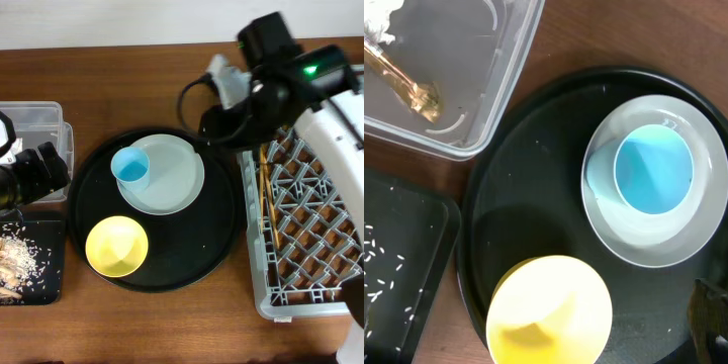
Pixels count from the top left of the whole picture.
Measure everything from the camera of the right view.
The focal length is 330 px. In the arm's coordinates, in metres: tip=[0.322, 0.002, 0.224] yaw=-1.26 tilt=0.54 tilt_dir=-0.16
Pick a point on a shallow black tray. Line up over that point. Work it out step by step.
Shallow black tray: at (425, 253)
Spot straight below the gripper: (468, 221)
Gap right in the picture ≈ -0.040 m
Gap up in the picture ≈ -0.032 m
Picture right, in the arm's axes = (cos(yaw), sin(yaw)) = (cos(-1.26), sin(-1.26)) = (0.306, -0.952)
Picture up, in the arm's axes = (-sin(yaw), cos(yaw)) = (0.952, 0.306)
Move = gap right * picture right + gap up * picture up = -0.040 * (0.306, -0.952) + (-0.032) * (0.952, 0.306) = (-0.043, 0.028) m
Target = tip + move = (0.322, 0.002) + (-0.043, 0.028) = (0.279, 0.030) m
Distance to move = sqrt((-0.043)^2 + 0.028^2) = 0.051 m
Already lined up (within 0.02 m)? 0.051 >= 0.02, so no
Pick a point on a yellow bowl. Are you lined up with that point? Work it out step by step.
Yellow bowl: at (546, 307)
Spot straight below the gripper: (468, 221)
Gap right in the picture ≈ 0.082 m
Gap up in the picture ≈ -0.092 m
Picture right, in the arm's axes = (cos(yaw), sin(yaw)) = (cos(-1.26), sin(-1.26)) = (0.306, -0.952)
Picture up, in the arm's axes = (-sin(yaw), cos(yaw)) = (0.952, 0.306)
Move = gap right * picture right + gap up * picture up = 0.082 * (0.306, -0.952) + (-0.092) * (0.952, 0.306) = (-0.062, -0.106) m
Target = tip + move = (0.322, 0.002) + (-0.062, -0.106) = (0.260, -0.104) m
Distance to move = sqrt((-0.062)^2 + (-0.106)^2) = 0.123 m
Lined up (within 0.02 m)? 0.123 >= 0.02, so no
